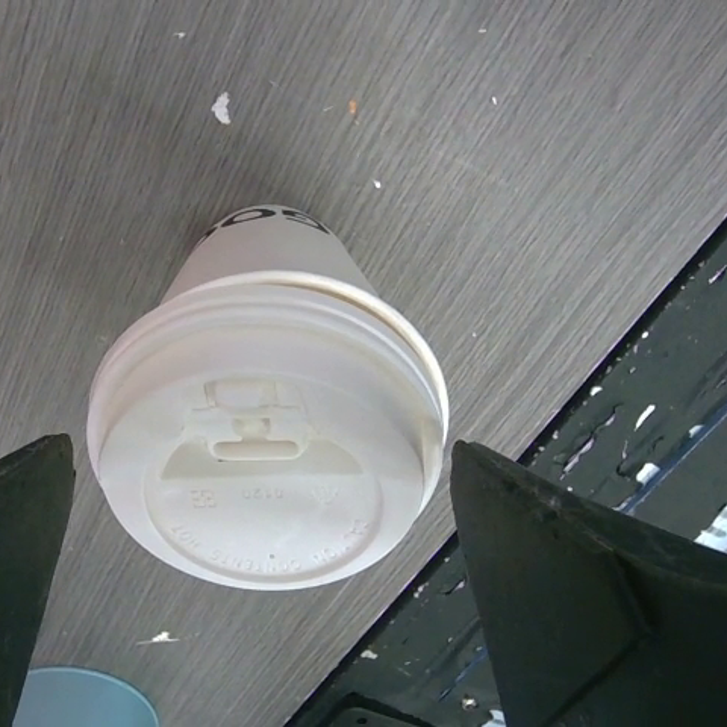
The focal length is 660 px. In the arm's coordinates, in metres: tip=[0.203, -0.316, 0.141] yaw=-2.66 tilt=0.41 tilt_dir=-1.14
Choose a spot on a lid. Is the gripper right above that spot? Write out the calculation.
Lid: pixel (268, 427)
Where the gripper would land: (260, 446)
Error right in the picture ~ 0.002 m
Error up in the picture ~ 0.007 m
Picture right, in the arm's axes = (cos(yaw), sin(yaw)) = (cos(-2.66), sin(-2.66)) = (-0.886, -0.463)
Picture up, in the arm's axes = (-sin(yaw), cos(yaw)) = (0.463, -0.886)
Move = error right * picture right + error up * picture up = 0.002 * (-0.886, -0.463) + 0.007 * (0.463, -0.886) = (0.001, -0.007) m
Target = tip + move = (0.203, -0.316) + (0.001, -0.007) = (0.204, -0.323) m
Length of the move = sqrt(0.001**2 + (-0.007)**2) = 0.007 m
Lined up (within 0.02 m)? 0.007 < 0.02, so yes
